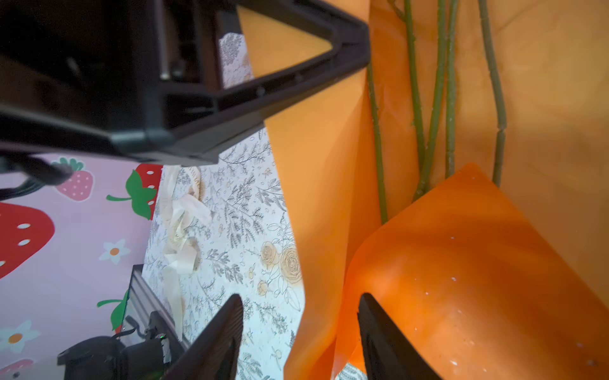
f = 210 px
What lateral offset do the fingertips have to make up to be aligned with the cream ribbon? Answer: 9.5 in to the left, approximately.
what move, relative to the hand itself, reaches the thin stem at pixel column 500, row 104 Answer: Go 5.3 in to the right, 2.7 in up and 3.4 in forward.
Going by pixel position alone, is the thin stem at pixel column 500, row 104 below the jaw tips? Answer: No.
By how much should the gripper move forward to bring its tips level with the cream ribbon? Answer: About 11.8 in along the axis.
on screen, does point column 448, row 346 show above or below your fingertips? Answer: In the photo, point column 448, row 346 is below the fingertips.
